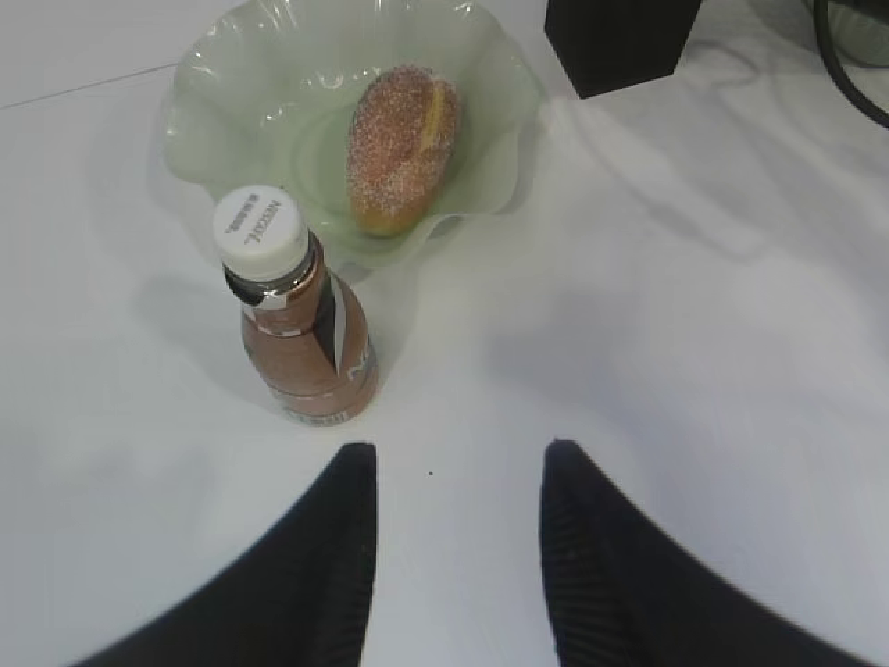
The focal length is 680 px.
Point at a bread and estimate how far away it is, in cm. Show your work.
Position in the image: (403, 139)
Edge pixels: (376, 234), (420, 68)
Span in the image = sqrt((420 - 376)**2 + (234 - 68)**2) = 172 px
Real span ~ 10.2 cm
Depth = focal length * real span / span in the image = 680 * 10.2 / 172 = 40.3 cm
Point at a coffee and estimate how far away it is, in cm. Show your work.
Position in the image: (295, 313)
Edge pixels: (241, 329), (340, 280)
Span in the image = sqrt((340 - 241)**2 + (329 - 280)**2) = 110 px
Real span ~ 4.6 cm
Depth = focal length * real span / span in the image = 680 * 4.6 / 110 = 28.4 cm
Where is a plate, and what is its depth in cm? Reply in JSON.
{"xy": [207, 134], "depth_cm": 40.6}
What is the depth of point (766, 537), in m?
0.34
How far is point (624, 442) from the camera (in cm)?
36.5
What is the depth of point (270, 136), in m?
0.45
